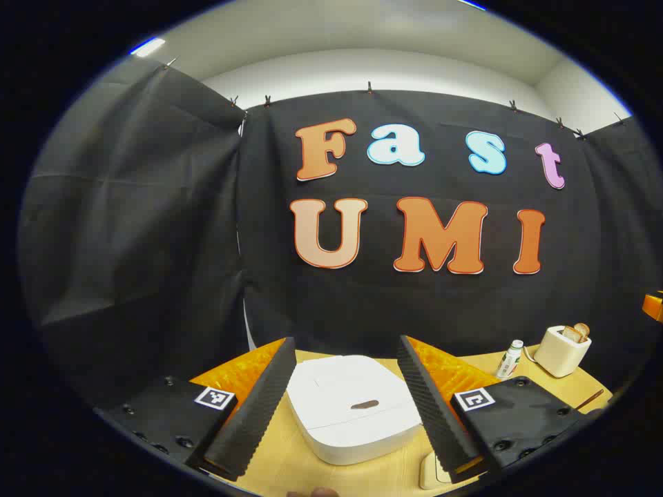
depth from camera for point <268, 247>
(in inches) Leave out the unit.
38.4
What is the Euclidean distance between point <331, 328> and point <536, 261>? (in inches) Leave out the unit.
37.9
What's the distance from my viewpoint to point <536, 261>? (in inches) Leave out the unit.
24.6
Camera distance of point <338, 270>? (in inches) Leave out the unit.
34.8
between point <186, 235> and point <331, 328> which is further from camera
point <331, 328>
